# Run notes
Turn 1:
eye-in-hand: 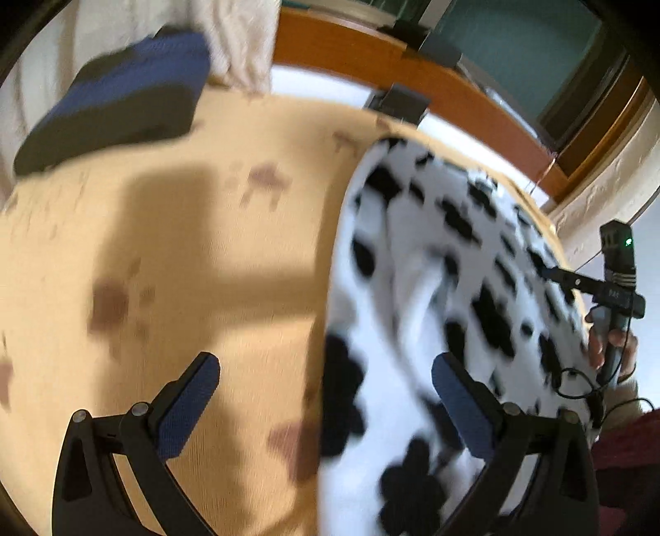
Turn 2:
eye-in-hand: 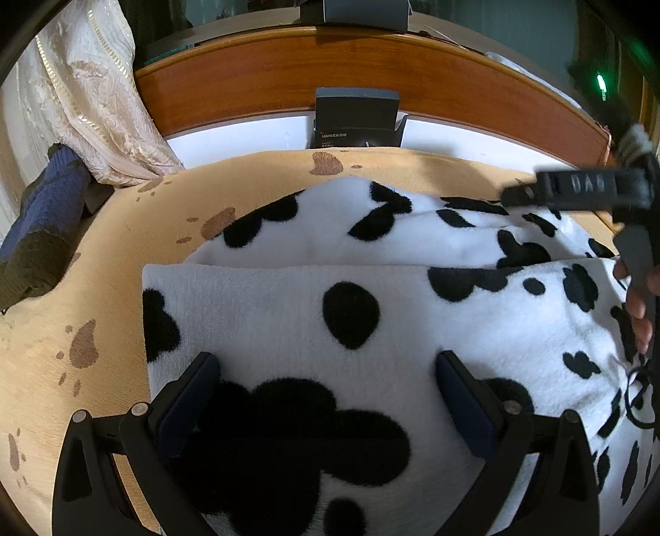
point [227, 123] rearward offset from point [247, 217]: 10.1 centimeters
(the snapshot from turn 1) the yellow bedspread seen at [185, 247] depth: 17.3 centimeters
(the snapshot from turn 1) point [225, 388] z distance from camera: 13.9 centimeters
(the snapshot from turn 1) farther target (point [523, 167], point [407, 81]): point [523, 167]
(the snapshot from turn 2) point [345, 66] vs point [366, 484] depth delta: 14.0 centimeters
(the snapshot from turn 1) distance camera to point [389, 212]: 23.4 centimeters
